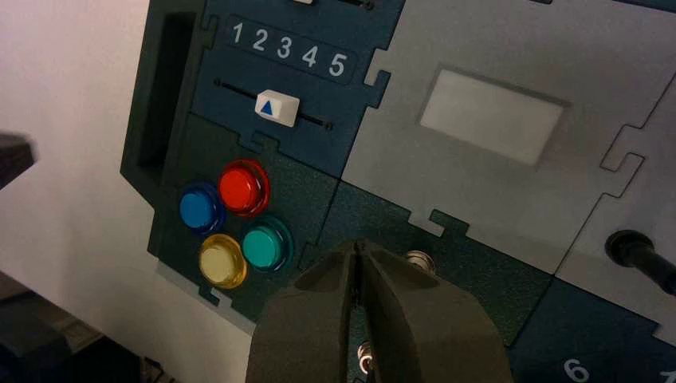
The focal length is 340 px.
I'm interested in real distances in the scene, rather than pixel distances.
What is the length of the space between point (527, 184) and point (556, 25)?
2.38 inches

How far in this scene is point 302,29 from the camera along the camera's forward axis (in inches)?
6.41

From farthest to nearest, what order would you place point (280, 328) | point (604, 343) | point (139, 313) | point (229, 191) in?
1. point (139, 313)
2. point (229, 191)
3. point (604, 343)
4. point (280, 328)

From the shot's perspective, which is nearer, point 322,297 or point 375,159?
point 322,297

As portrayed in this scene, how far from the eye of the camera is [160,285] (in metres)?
0.347

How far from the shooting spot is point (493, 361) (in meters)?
0.069

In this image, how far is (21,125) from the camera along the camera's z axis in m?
0.408

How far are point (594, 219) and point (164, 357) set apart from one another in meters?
0.399

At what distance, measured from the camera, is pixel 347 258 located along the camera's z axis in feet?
0.377

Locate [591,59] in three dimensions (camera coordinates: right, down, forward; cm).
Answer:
(9.5, -4.9, 12.3)

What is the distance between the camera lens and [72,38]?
35.5cm

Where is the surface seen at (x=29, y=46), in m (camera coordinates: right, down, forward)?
(-0.346, -0.167, 0.384)

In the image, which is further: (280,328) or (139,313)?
(139,313)

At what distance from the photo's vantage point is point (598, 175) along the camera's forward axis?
0.126m

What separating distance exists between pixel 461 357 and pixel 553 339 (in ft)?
0.321

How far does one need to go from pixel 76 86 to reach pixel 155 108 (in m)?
0.231

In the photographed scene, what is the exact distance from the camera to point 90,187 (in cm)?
37.3

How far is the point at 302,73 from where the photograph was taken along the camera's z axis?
166 mm

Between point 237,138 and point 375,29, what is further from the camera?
point 237,138

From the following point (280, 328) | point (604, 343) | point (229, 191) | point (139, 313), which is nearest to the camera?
point (280, 328)

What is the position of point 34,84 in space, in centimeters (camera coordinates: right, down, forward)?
(-34.5, -12.6, 38.9)

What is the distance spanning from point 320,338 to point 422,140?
0.104 metres

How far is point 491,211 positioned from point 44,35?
484 millimetres
